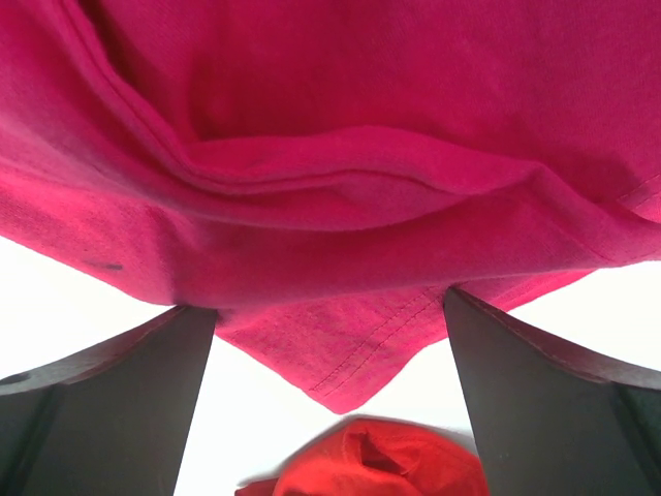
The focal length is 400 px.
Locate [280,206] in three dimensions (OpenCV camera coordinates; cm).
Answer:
(-1.4, -1.3, 11.1)

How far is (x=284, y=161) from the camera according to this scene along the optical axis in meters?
0.101

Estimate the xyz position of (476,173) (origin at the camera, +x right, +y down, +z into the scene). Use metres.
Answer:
(0.038, -0.021, 0.106)

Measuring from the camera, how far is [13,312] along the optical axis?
154 millimetres

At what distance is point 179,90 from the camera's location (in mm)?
95

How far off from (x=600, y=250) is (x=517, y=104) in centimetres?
5.0

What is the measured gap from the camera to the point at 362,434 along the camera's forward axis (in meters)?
0.222

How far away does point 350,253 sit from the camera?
0.408 feet

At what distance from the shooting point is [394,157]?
101mm

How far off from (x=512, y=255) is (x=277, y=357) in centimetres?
9.9

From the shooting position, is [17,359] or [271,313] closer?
[271,313]

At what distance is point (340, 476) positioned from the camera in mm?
231

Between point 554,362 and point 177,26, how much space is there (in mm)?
105

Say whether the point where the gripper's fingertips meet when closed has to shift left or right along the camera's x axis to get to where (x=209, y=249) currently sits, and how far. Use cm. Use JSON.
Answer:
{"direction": "left", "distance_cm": 3.8}

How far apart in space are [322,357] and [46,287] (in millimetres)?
107

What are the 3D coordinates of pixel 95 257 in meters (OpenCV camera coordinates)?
(-0.074, 0.001, 0.125)

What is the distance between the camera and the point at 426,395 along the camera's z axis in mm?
211

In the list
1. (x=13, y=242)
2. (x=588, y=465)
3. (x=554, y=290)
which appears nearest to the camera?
(x=588, y=465)

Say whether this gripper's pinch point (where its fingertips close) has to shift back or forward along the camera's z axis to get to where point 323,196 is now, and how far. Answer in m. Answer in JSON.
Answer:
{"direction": "back", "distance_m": 0.038}

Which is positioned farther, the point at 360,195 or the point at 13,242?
the point at 13,242

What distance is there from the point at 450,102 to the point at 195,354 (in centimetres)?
10.7

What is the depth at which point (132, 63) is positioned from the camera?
9.0 centimetres

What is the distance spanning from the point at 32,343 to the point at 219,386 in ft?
0.267

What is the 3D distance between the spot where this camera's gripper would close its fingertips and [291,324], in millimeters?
19

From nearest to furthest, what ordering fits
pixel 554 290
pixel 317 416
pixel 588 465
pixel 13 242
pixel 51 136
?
pixel 588 465 < pixel 51 136 < pixel 13 242 < pixel 554 290 < pixel 317 416

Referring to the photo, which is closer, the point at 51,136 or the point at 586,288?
the point at 51,136

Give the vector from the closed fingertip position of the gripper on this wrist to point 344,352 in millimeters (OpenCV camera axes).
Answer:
(7, 23, 17)
